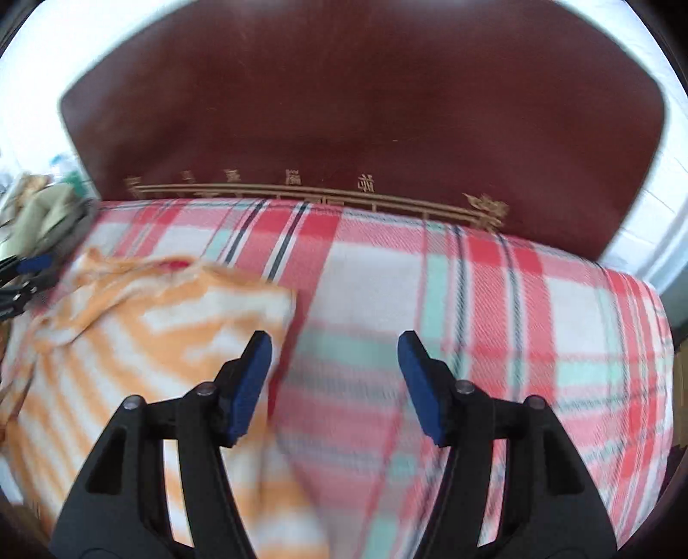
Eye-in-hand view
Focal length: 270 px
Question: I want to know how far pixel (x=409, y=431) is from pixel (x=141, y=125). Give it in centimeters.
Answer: 41.9 cm

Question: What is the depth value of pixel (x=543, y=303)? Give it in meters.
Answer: 0.173 m

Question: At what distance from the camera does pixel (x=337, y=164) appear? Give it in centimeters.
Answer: 23.7 cm

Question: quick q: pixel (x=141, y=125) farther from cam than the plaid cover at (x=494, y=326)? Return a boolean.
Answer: True

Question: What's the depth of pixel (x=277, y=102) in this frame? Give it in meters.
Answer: 0.196 m

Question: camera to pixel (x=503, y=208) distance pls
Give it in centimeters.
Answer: 21.4 cm

